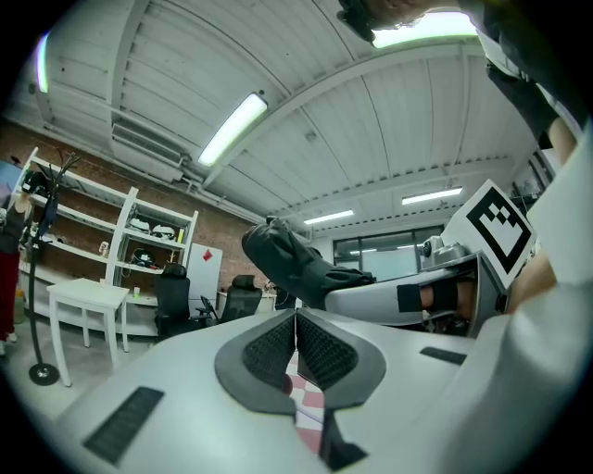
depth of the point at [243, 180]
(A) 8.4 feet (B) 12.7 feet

A

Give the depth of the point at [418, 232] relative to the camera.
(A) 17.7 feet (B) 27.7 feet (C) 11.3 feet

C

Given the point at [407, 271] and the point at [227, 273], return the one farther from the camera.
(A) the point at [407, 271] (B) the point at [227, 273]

A

